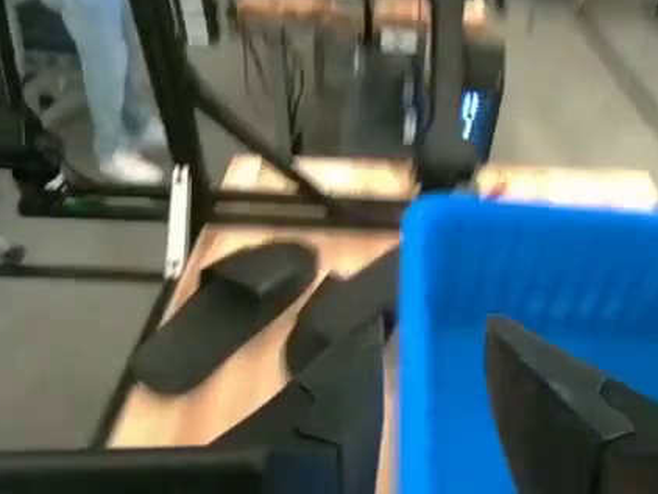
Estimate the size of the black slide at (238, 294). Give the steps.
Actual size ≈ 26.7 cm
Endpoints: (139, 379), (298, 243)
Apparent size = √((298 - 139)² + (379 - 243)²) = 209 px
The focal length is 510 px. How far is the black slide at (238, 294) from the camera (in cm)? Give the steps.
Depth = focal length × actual size / apparent size = 510 × 26.7 / 209 = 65.2 cm
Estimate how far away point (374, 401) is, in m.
0.079
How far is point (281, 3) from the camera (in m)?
1.567
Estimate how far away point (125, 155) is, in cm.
219.8
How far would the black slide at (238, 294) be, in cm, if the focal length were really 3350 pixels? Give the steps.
Depth = focal length × actual size / apparent size = 3350 × 26.7 / 209 = 428.0 cm
